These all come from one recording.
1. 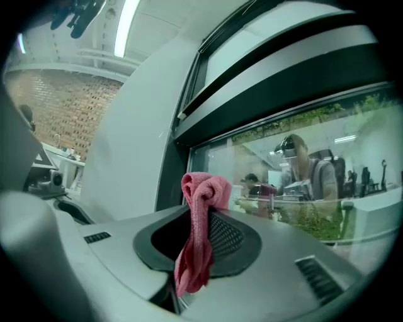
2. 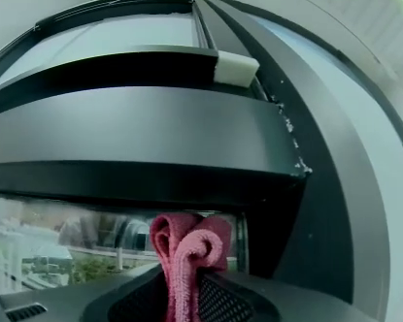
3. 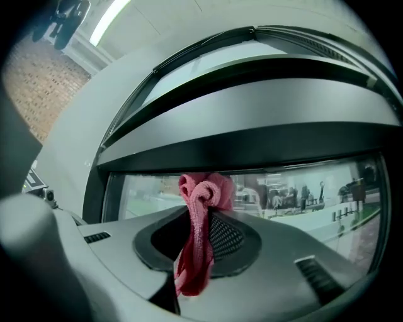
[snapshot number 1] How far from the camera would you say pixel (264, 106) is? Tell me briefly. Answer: The camera is separated from pixel (264, 106) by 0.142 m.
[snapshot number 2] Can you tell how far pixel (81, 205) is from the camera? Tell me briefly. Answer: Pixel (81, 205) lies at roughly 0.108 m from the camera.
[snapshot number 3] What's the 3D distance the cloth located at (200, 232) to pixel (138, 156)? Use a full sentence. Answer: A string stretched from the cloth located at (200, 232) to pixel (138, 156) would measure 0.124 m.
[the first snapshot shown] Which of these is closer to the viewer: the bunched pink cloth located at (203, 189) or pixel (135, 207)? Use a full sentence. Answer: Depth-wise, of the bunched pink cloth located at (203, 189) and pixel (135, 207), the nearer is the bunched pink cloth located at (203, 189).
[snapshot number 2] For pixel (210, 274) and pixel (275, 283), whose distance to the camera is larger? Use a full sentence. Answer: Of pixel (210, 274) and pixel (275, 283), the one with the larger depth is pixel (210, 274).
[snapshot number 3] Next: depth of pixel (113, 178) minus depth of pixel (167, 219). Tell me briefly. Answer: The range offset of pixel (113, 178) beyond pixel (167, 219) is 0.308 m.
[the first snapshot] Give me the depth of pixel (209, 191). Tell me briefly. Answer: Measured from the camera, pixel (209, 191) is 0.092 m away.
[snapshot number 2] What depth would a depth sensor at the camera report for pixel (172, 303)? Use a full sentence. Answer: Relative to the camera, pixel (172, 303) sits at a depth of 0.068 m.
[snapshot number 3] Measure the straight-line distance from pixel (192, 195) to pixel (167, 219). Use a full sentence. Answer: The segment joining pixel (192, 195) and pixel (167, 219) has a length of 0.035 m.
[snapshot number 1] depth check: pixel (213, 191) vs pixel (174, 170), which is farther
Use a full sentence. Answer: Of pixel (213, 191) and pixel (174, 170), the more distant from the viewpoint is pixel (174, 170).
